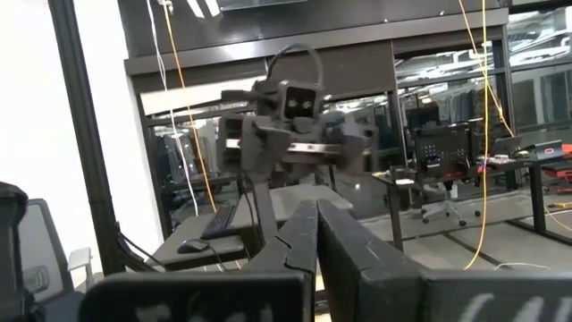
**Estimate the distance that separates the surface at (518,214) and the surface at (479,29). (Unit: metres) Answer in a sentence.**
The distance of the surface at (518,214) from the surface at (479,29) is about 2.32 meters.

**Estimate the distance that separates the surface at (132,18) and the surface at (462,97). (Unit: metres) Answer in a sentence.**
The distance of the surface at (132,18) from the surface at (462,97) is about 4.17 meters.

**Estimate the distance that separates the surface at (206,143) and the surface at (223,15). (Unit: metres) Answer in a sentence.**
The distance of the surface at (206,143) from the surface at (223,15) is about 1.52 meters.

